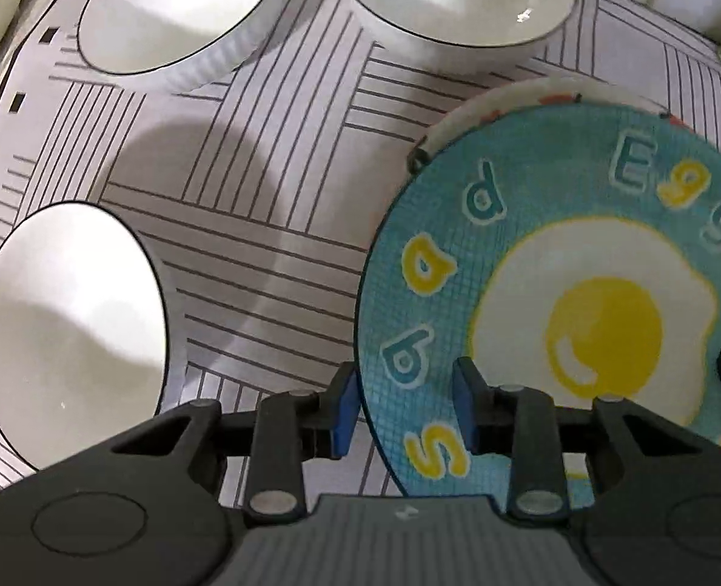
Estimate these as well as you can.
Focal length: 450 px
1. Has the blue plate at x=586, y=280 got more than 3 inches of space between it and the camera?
Yes
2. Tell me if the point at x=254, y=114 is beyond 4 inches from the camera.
Yes
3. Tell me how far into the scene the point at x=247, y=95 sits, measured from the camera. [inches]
Approximately 8.6 inches
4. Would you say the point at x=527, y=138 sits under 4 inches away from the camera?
No
